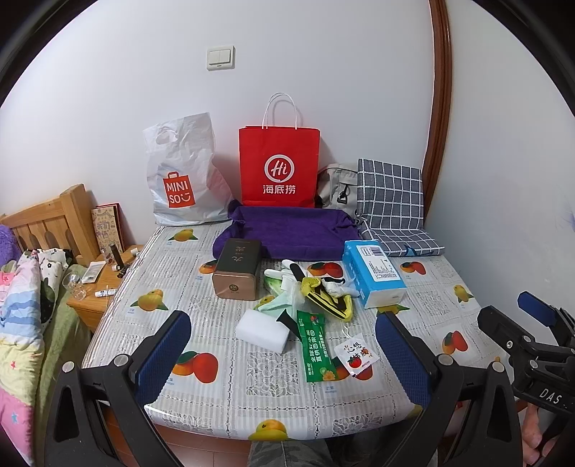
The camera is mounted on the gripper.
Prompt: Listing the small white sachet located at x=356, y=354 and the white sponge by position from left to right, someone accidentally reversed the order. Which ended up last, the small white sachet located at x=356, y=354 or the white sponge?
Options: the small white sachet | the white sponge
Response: the white sponge

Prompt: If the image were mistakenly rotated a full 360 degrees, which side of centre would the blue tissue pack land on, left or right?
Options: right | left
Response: right

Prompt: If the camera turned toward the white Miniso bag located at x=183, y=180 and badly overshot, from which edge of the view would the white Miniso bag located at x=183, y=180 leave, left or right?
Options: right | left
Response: right

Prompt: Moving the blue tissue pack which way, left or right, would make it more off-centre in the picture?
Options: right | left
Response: right

